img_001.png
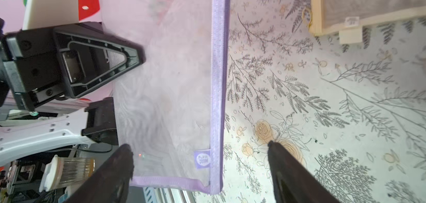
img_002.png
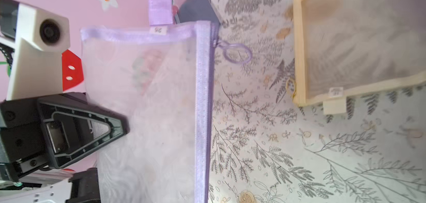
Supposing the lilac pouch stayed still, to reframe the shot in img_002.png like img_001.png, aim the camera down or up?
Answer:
down
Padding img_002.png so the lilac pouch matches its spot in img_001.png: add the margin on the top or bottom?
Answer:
bottom
